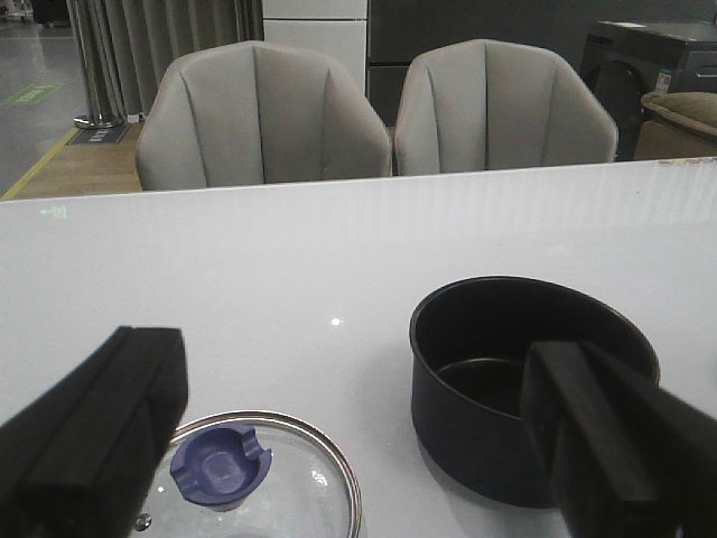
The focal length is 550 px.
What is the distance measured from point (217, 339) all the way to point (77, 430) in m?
0.479

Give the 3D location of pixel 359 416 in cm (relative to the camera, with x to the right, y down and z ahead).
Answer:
(0.0, 13.8, 44.8)

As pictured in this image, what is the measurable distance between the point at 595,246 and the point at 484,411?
1.478 ft

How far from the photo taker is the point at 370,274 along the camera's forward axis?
2.129 ft

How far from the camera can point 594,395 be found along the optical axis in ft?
0.295

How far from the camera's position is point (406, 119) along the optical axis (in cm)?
110.5

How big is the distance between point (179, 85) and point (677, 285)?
0.875 m

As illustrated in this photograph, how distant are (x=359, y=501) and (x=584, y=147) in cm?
98.1

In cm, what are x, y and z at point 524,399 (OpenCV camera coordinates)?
(3.2, 3.0, 10.8)

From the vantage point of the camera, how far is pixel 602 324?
438mm

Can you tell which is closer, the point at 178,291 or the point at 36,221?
the point at 178,291

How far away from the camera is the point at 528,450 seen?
344 millimetres

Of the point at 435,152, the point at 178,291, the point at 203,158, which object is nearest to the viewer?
the point at 178,291

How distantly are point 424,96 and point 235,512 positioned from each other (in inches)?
36.46

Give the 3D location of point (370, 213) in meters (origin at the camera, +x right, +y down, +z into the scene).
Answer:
(0.016, -0.047, 0.794)

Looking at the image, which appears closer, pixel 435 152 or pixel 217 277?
pixel 217 277

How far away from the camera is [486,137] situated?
3.996 ft

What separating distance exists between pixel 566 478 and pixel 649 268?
0.655m

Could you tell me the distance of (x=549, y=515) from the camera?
374mm

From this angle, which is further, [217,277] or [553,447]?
[217,277]

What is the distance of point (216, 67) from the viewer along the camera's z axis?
107.0 cm

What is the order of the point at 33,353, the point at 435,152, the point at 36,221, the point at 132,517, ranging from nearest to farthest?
the point at 132,517 → the point at 33,353 → the point at 36,221 → the point at 435,152

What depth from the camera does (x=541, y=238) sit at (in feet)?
2.406
